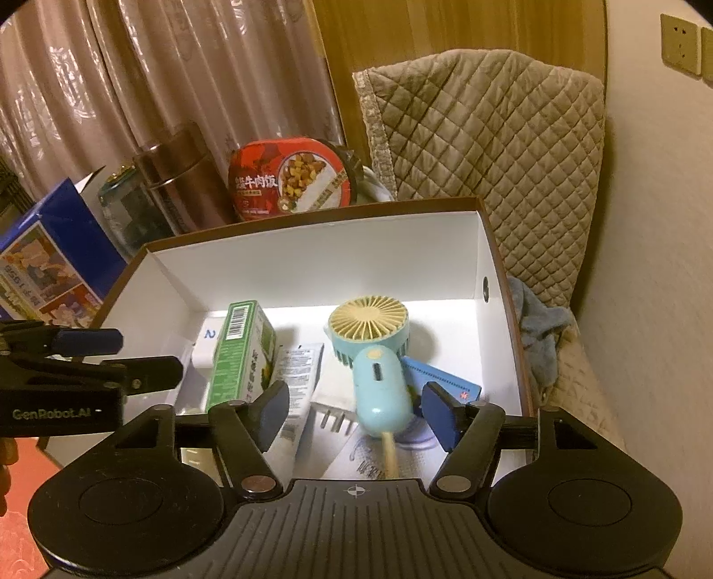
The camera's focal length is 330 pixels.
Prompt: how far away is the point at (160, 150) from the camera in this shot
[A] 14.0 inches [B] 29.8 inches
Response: [A] 14.0 inches

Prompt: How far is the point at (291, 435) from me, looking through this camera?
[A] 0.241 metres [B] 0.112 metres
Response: [A] 0.241 metres

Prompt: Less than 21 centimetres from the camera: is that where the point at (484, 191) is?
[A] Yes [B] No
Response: [B] No

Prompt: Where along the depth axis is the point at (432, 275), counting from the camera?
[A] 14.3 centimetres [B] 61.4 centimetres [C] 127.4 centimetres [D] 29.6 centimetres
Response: [D] 29.6 centimetres

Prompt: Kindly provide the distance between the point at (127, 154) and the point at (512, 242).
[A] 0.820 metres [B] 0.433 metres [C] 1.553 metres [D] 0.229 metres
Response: [C] 1.553 metres

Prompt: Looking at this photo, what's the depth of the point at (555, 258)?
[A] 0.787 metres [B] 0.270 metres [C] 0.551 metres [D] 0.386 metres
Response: [C] 0.551 metres

